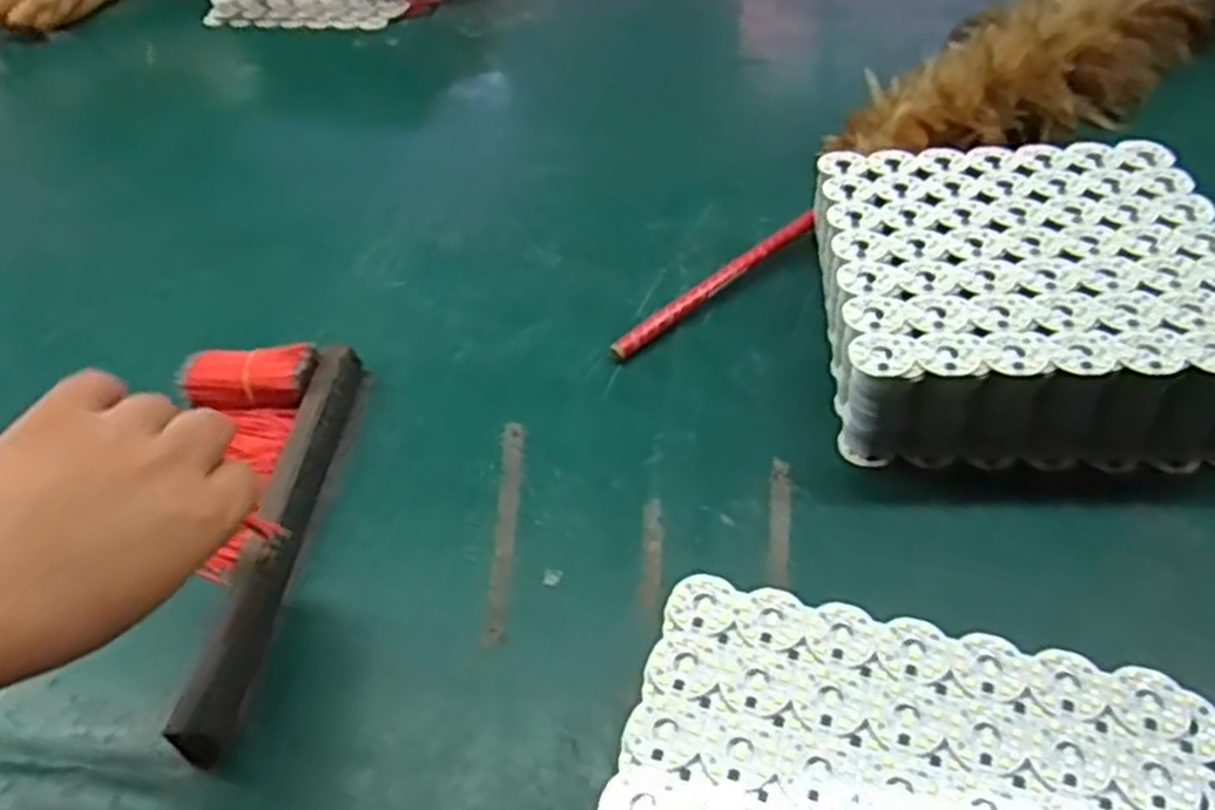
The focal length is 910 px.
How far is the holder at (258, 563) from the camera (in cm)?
45.0
